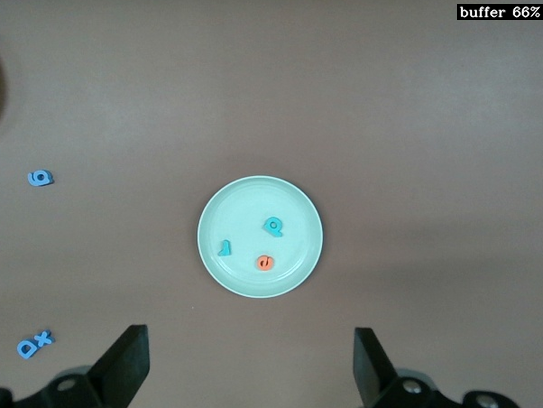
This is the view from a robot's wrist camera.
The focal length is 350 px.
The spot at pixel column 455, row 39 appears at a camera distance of 0.533 m.
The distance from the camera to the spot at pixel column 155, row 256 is 0.586 m.
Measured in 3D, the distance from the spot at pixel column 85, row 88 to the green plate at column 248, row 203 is 0.313 m.
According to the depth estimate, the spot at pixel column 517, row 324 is 0.589 m from the camera.
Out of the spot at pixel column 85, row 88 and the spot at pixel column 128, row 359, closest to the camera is the spot at pixel column 128, row 359.
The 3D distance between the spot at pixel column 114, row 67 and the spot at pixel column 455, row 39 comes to 0.530 m.
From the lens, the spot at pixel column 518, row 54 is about 0.534 m away.
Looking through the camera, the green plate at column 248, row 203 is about 0.564 m away.
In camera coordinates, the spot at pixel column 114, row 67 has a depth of 0.546 m.
